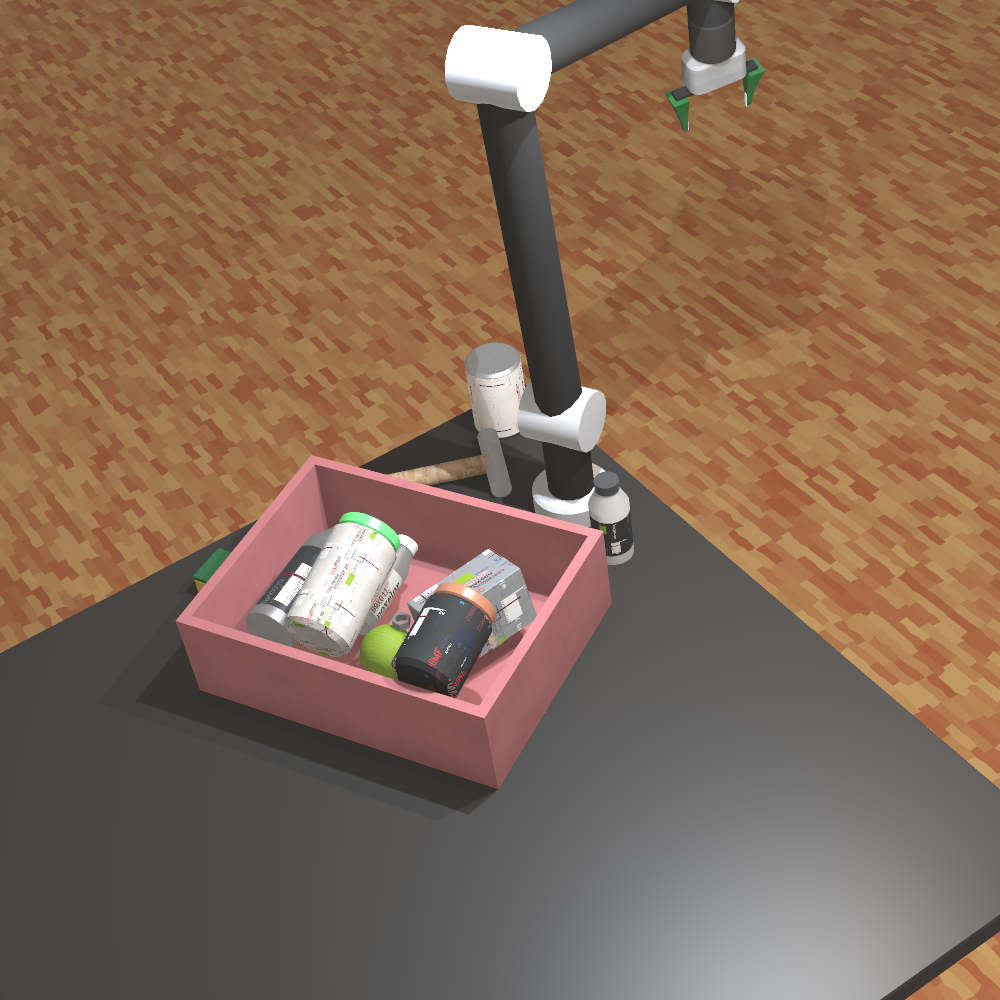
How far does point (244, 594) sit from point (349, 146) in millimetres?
2577

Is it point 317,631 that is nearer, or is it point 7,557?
point 317,631

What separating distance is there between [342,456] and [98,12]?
7.284 ft

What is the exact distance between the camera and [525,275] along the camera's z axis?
2.021 metres

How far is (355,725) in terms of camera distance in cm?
204.8

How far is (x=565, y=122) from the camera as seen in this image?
4.509 metres

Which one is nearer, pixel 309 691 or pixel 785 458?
pixel 309 691

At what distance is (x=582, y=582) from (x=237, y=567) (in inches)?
16.09

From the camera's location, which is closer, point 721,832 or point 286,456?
point 721,832

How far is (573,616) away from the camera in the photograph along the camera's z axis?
2.079 meters

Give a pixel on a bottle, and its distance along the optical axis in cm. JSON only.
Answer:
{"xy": [612, 517], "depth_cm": 217.4}

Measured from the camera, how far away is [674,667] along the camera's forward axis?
6.874ft

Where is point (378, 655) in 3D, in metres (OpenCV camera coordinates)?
(-0.139, 0.178, 2.086)

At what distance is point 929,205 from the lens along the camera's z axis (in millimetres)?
4065

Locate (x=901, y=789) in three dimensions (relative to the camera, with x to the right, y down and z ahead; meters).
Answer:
(0.425, 0.307, 1.931)

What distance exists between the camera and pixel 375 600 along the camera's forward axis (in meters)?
2.088

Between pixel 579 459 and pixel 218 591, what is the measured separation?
0.466 meters

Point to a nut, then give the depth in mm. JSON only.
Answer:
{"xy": [399, 618], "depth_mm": 2110}

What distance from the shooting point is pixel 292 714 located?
209.7 cm
